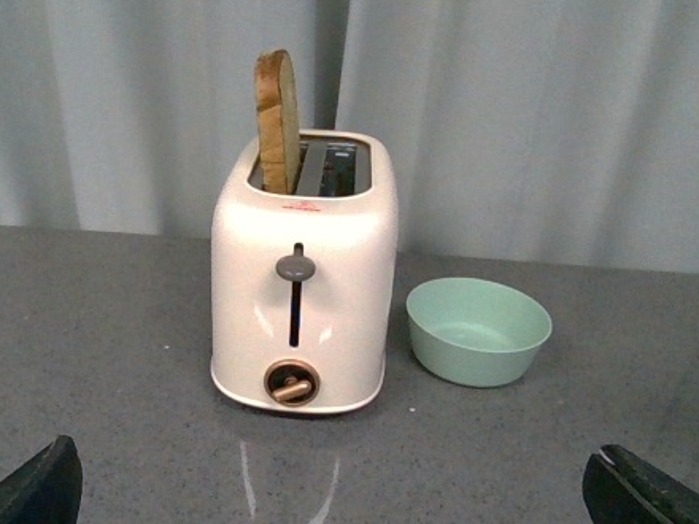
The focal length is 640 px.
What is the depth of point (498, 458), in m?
0.45
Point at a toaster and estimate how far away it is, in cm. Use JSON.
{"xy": [305, 258], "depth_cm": 38.6}
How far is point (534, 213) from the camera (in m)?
0.70
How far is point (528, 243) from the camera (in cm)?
72.2
